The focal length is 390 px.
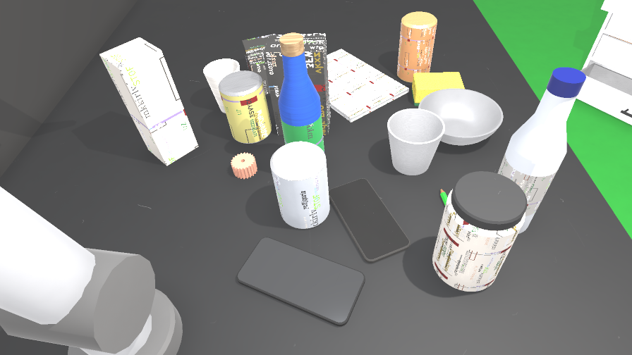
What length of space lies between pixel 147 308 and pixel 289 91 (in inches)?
12.26

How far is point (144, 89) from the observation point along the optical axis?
59.0 cm

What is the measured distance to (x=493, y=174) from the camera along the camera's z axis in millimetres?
430

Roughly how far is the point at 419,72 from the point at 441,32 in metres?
0.23

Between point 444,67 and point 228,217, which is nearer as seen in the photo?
point 228,217

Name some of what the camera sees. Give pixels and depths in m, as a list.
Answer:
- bottle (298, 96): 0.526 m
- can (301, 184): 0.499 m
- cup (414, 131): 0.643 m
- bowl (464, 115): 0.710 m

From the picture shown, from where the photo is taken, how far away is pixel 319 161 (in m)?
0.51

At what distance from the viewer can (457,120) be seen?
27.91 inches

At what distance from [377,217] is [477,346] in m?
0.20

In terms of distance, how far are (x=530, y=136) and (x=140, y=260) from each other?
1.429ft

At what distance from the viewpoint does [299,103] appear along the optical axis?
1.742 feet

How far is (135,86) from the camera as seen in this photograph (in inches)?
22.74

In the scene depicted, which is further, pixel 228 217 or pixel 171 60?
pixel 171 60

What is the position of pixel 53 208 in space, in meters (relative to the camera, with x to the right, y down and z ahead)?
(-0.426, 0.051, 0.637)

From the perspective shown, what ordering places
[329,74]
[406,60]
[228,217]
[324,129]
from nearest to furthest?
[228,217] → [324,129] → [406,60] → [329,74]

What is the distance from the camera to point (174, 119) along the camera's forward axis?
65.3 centimetres

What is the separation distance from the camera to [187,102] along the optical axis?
2.688 feet

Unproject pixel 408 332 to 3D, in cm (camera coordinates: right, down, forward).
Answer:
(10.8, 18.0, 45.8)
